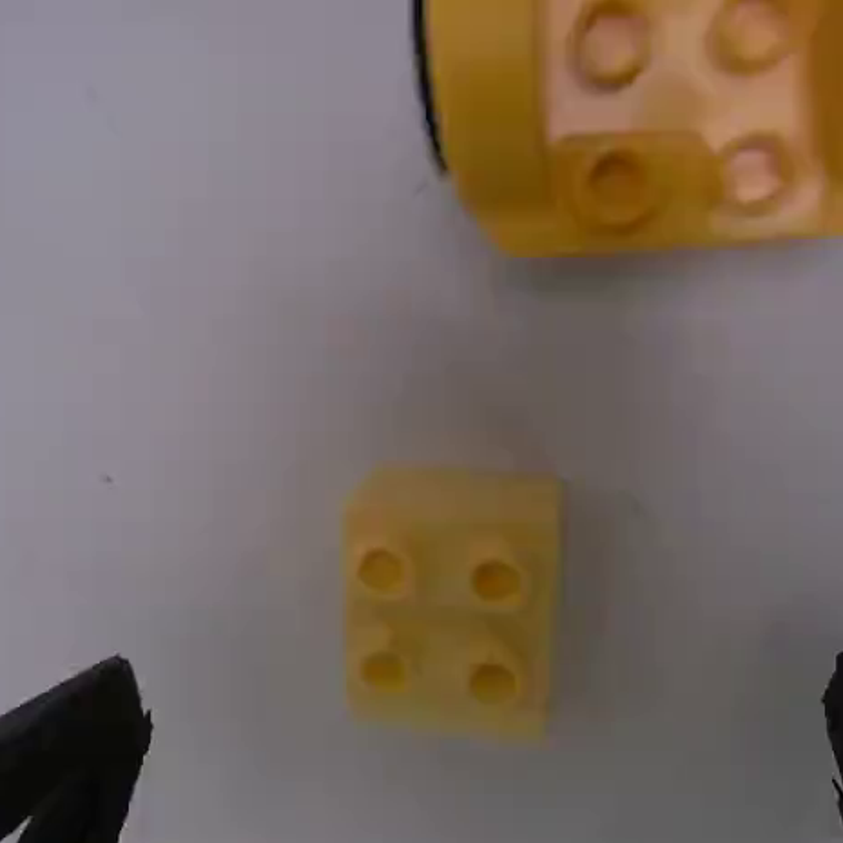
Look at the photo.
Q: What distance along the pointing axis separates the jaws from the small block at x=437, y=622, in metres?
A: 0.012
